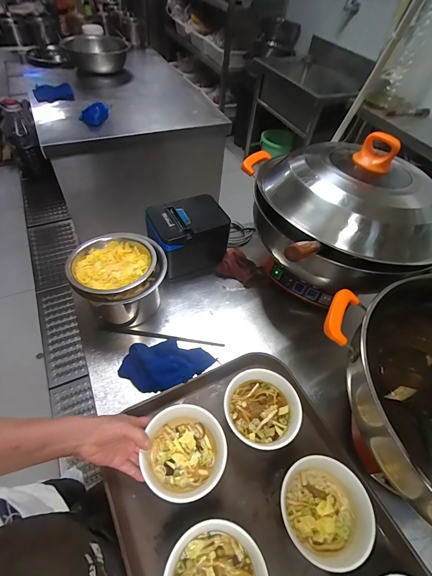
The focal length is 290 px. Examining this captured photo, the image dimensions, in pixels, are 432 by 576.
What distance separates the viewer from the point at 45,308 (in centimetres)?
160.8

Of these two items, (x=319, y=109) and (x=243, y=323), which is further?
(x=319, y=109)

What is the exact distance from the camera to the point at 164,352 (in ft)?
1.962

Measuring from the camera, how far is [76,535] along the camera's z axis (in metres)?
0.287

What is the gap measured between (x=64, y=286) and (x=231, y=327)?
142.0 centimetres

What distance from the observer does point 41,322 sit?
1547mm

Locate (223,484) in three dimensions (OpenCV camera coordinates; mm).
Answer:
(12, 317, 467)

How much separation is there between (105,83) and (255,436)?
192.0cm

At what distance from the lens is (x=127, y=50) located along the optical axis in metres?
1.742

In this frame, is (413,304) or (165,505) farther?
(413,304)

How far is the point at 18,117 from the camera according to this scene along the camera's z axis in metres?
2.156

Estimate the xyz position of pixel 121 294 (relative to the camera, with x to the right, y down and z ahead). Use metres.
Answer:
(-0.193, 0.014, 0.592)

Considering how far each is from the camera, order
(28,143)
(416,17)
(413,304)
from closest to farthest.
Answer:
(413,304) → (416,17) → (28,143)

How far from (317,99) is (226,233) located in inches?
64.17

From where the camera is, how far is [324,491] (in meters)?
0.459

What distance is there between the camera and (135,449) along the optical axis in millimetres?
465

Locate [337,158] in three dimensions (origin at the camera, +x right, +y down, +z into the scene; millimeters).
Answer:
(250, -268, 611)

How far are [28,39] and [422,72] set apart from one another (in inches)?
87.70

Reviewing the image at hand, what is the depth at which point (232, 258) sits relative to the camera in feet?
2.510

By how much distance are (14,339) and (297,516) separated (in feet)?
5.377

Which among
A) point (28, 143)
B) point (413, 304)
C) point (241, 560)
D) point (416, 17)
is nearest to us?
point (241, 560)

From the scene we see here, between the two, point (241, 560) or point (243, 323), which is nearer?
point (241, 560)

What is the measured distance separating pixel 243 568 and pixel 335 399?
0.365 meters
